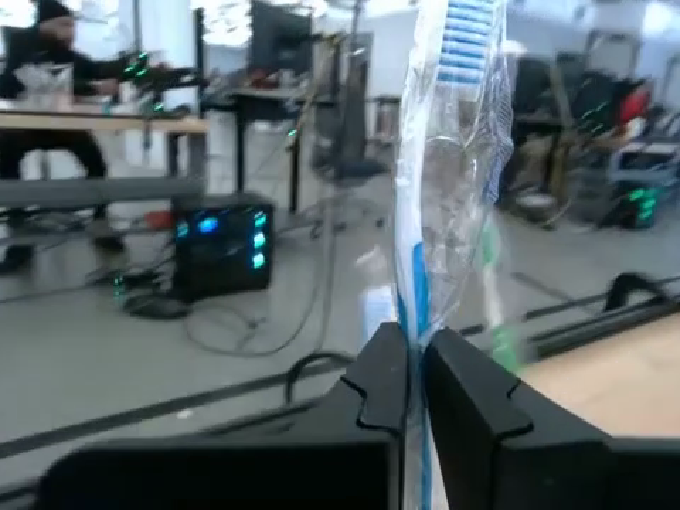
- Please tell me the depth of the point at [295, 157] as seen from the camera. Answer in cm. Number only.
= 325.6
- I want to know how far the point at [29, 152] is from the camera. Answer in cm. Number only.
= 245.3
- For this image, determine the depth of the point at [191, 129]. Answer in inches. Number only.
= 89.8
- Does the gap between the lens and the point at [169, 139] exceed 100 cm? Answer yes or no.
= yes
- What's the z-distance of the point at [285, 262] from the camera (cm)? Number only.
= 287.7
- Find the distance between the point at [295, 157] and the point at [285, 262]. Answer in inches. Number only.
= 32.3
